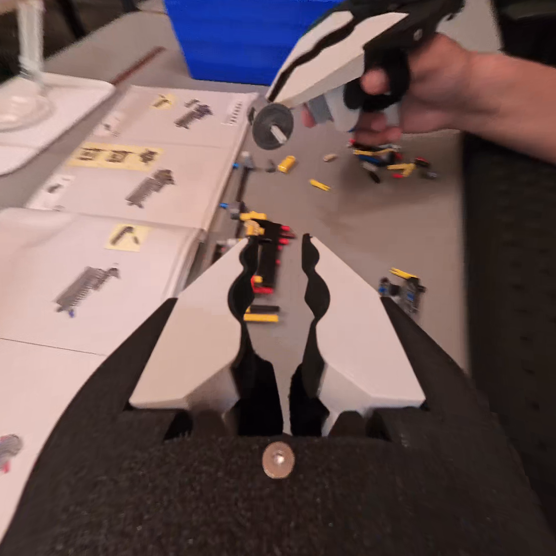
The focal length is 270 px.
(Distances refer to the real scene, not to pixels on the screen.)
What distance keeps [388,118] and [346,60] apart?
9.1cm

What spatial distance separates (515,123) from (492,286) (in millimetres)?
168

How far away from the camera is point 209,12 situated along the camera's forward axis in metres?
0.337

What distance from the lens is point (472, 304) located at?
0.208 metres

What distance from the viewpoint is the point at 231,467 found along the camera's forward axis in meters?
0.050

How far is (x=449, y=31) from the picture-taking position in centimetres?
51.0

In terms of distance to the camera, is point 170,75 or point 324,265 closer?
point 324,265

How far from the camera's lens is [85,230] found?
0.820 ft

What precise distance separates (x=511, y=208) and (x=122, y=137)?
0.436 metres

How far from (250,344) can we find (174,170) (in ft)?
0.726

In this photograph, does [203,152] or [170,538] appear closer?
[170,538]

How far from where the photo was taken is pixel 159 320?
3.40 inches

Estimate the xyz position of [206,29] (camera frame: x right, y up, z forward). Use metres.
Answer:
(-0.095, 0.335, 0.357)

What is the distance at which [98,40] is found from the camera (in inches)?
20.05

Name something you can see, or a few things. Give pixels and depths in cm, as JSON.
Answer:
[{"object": "black-and-yellow assembly", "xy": [267, 256], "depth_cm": 23.7}, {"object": "blue bin", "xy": [257, 18], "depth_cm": 33.3}]

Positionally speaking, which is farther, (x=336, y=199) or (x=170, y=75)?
(x=170, y=75)

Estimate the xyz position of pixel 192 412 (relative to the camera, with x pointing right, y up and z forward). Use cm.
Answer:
(-2.0, -3.1, 6.4)

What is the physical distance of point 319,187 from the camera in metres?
0.289
